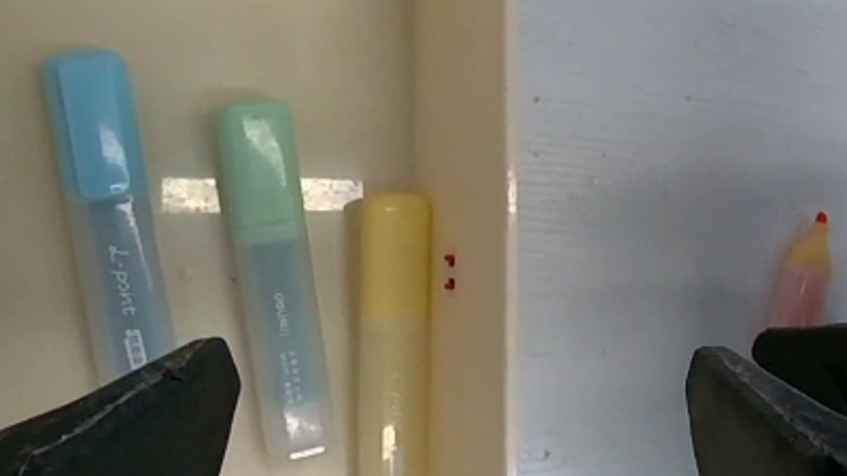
### How far forward along the tool axis does the orange highlighter at (803, 283) sit relative to the gripper's fingertips?
14.4 cm

### How far to the side of the end effector does the yellow cap at (398, 219) lie?
2.5 cm to the left

### right of the claw: the green highlighter at (260, 171)? (Y/N)
N

### Distance the end effector must still advance to draw level with the green highlighter at (260, 171)?
11.0 cm

### How far in the gripper's pointing direction does the yellow cap at (398, 219) lie beyond the fingertips?
10.9 cm

